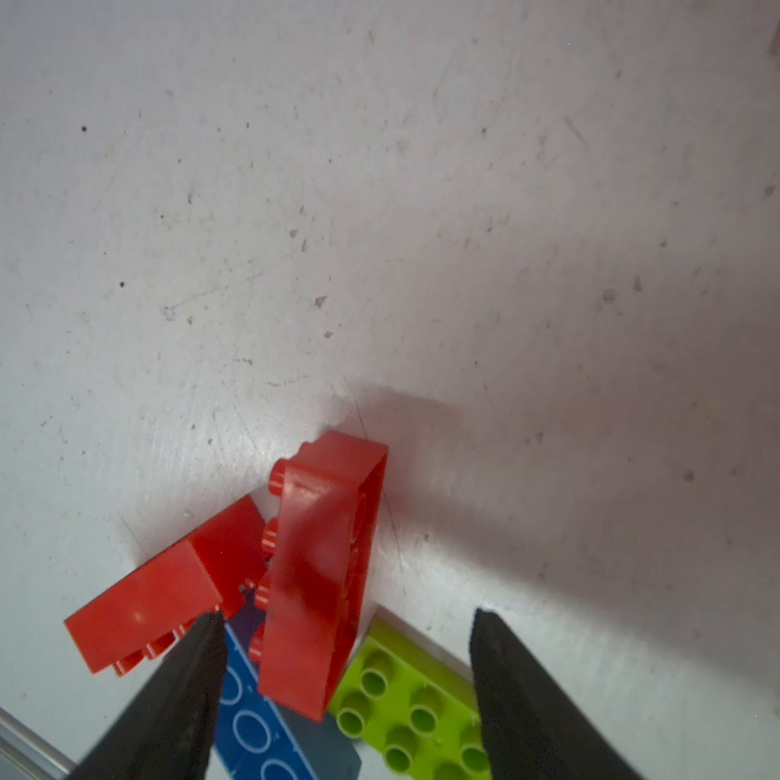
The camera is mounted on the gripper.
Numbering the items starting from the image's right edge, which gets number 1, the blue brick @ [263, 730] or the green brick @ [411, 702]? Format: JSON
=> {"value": "the green brick"}
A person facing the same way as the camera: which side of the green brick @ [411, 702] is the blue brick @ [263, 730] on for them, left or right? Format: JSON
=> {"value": "left"}
